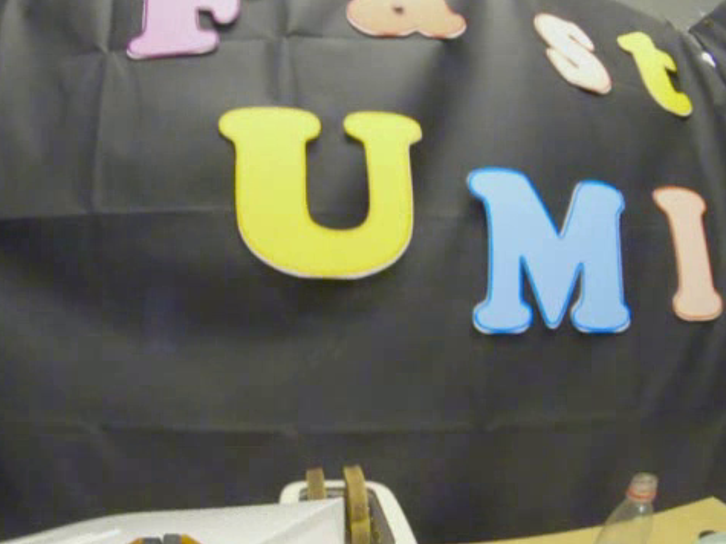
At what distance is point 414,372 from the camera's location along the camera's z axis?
78.5 cm

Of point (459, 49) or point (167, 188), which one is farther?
point (459, 49)

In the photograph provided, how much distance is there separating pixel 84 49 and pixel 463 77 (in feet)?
2.537

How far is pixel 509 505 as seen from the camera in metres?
0.773

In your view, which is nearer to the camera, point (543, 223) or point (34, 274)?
point (34, 274)

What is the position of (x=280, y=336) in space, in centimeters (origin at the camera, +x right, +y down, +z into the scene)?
(-12.9, 11.6, 75.4)

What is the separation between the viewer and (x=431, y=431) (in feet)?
2.535

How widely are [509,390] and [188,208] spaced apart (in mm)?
644

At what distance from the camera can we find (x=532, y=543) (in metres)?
0.668

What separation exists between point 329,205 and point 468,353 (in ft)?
1.172

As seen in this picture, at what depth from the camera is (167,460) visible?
68.4cm

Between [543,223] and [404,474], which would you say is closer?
[404,474]

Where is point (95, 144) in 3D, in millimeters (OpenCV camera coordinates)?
(-465, -285, 772)

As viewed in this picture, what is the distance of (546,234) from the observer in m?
0.860

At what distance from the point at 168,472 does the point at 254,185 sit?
56.1cm

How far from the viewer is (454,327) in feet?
2.645

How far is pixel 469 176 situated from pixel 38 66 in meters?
0.908

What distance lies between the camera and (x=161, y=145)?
0.785m

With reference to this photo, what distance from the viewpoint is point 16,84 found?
0.784m

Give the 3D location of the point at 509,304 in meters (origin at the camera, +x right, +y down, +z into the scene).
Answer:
(0.264, 0.055, 0.835)

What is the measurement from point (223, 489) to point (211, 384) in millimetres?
205
